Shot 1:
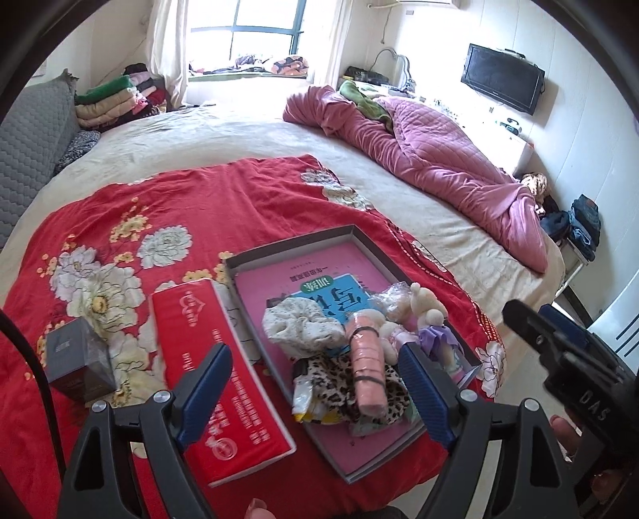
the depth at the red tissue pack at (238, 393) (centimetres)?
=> 16.1 cm
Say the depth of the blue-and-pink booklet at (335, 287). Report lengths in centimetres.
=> 34.5 cm
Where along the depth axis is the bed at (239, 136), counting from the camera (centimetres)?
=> 77.5 cm
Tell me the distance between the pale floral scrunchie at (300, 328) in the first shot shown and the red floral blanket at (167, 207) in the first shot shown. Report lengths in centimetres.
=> 41.0 cm
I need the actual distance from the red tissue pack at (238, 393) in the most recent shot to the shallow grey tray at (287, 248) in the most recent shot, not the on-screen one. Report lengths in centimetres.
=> 24.1 cm
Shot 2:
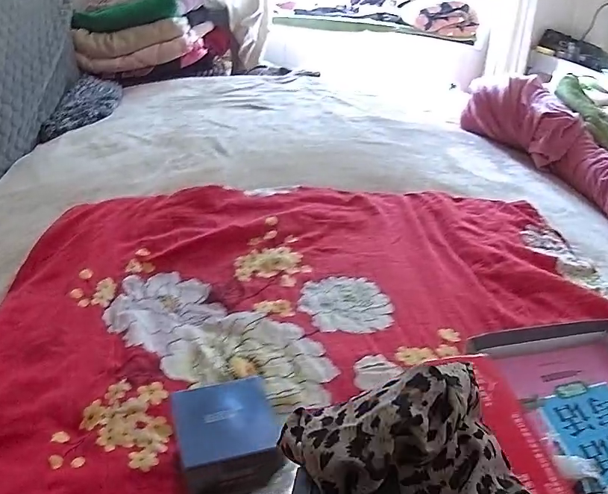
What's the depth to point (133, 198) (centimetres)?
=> 70.7 cm
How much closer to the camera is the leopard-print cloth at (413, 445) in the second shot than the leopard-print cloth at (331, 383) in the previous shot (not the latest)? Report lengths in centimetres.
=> 10.8 cm
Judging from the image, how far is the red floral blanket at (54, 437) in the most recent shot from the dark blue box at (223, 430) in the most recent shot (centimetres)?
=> 17.8 cm
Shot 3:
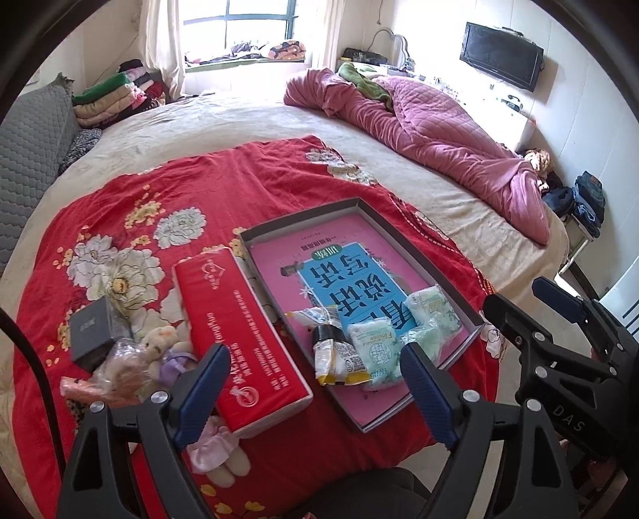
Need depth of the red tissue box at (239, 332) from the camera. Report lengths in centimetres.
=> 19.6 cm
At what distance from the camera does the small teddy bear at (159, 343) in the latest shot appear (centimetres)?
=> 22.3 cm
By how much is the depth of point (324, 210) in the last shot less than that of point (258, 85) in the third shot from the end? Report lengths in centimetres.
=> 168.6 cm
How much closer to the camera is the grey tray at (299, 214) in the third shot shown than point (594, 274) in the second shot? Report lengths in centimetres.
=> 25.4 cm
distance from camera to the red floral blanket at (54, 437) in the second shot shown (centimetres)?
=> 34.1 cm
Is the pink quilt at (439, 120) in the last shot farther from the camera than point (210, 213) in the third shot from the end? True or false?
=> true
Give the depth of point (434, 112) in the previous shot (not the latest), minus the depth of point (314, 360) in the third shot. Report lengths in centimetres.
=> 119.0 cm
